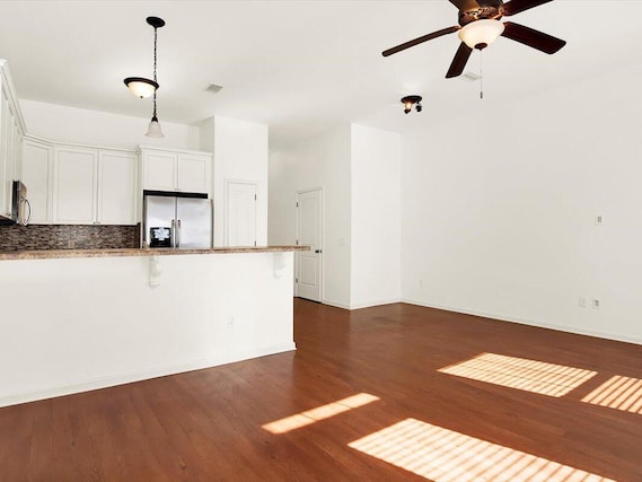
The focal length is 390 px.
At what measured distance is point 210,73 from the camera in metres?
4.55

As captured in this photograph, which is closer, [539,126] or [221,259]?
[221,259]

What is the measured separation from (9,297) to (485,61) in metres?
4.94

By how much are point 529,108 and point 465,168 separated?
4.09 feet

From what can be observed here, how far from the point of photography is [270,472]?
2011 mm

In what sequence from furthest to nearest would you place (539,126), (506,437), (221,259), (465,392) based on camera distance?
1. (539,126)
2. (221,259)
3. (465,392)
4. (506,437)

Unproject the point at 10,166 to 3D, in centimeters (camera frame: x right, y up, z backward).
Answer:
(-299, 72, -374)

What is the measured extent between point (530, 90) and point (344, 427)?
4.96 metres

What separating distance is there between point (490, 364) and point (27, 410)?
3.84 meters

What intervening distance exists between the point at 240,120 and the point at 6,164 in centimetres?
355

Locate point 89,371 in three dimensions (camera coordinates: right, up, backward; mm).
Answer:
(-1844, -1043, -3094)

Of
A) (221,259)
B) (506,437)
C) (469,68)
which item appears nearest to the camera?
(506,437)

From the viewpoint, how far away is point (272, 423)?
8.30 ft

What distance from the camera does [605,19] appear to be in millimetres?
3421

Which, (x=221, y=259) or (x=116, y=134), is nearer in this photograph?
(x=221, y=259)

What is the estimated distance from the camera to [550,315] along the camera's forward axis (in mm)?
5214

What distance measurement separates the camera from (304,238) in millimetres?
7775

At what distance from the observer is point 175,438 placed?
2.35m

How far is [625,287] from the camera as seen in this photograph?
454 cm

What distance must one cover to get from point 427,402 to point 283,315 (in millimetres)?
1778

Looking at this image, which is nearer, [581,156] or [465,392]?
[465,392]

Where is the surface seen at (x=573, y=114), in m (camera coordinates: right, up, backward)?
(3.26, 1.63, -4.98)

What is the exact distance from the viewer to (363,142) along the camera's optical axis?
678 centimetres
